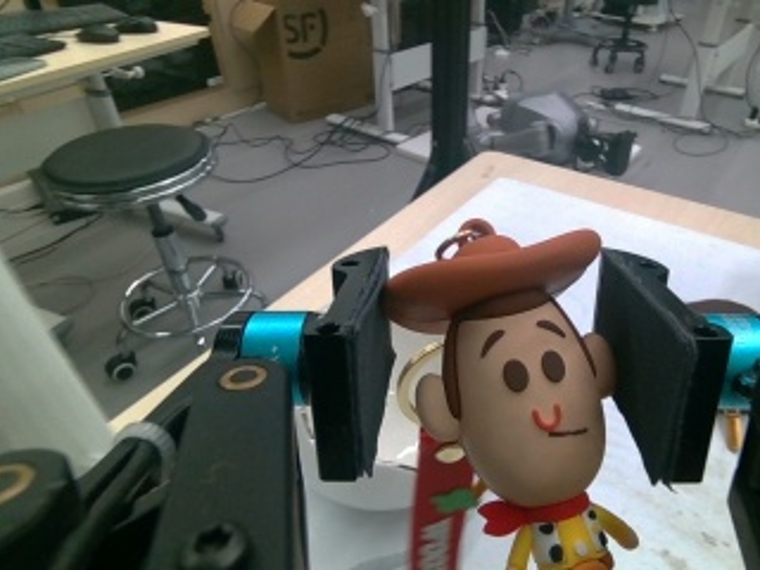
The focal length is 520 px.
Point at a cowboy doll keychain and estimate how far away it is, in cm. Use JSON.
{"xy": [509, 404], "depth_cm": 8.4}
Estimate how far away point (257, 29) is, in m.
2.383
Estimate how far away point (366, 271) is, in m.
0.096
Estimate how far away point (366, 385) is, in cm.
8.6
